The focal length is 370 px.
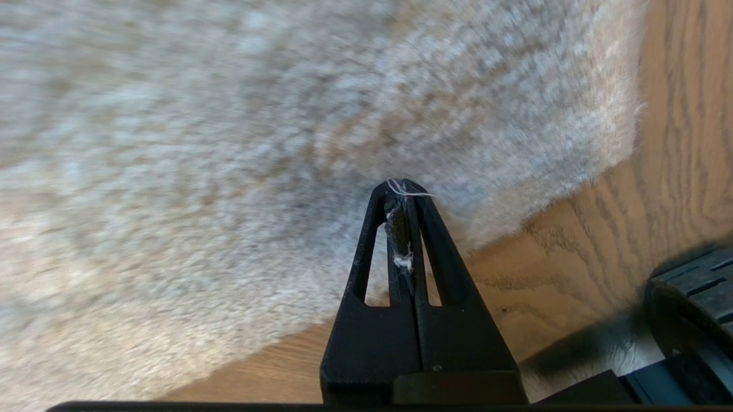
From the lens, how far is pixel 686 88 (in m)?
0.151

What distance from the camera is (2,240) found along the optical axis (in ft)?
0.366

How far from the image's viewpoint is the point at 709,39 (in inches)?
5.45
